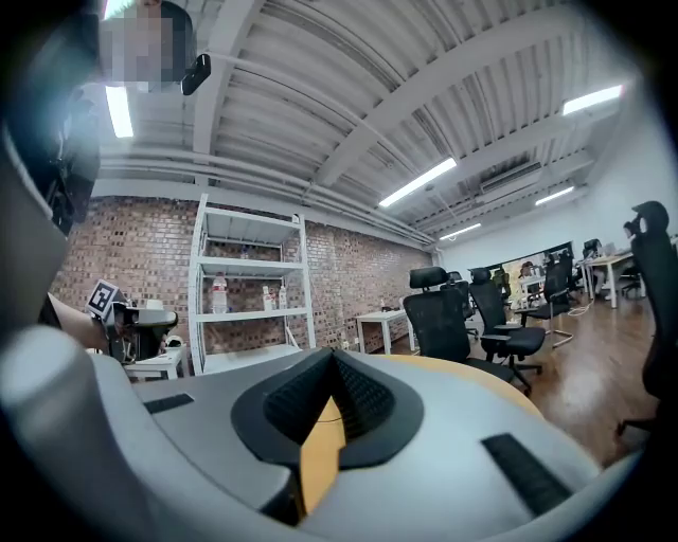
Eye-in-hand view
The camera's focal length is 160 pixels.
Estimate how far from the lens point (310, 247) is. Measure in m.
2.280 m

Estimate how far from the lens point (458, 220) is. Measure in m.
3.232 m

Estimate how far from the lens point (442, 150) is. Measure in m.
1.777 m

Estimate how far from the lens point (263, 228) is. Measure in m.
1.442 m

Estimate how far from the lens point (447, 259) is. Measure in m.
4.099 m

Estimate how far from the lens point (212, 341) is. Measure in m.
1.296 m

